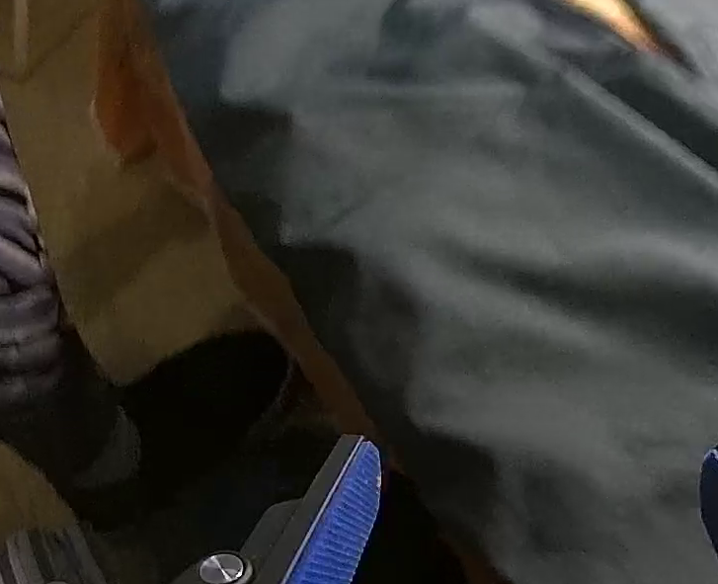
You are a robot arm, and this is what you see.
**i need the depth for point (330, 40)
(a) 16.1 inches (b) 11.3 inches (c) 23.1 inches (d) 33.0 inches**
(b) 11.3 inches

**Hey, which is nearer the camera, point (374, 14) or point (112, 41)?
(a) point (112, 41) (b) point (374, 14)**
(b) point (374, 14)

**Let me know the depth of point (584, 48).
(a) 23.6 inches (b) 5.0 inches (c) 2.3 inches (d) 10.9 inches**
(d) 10.9 inches

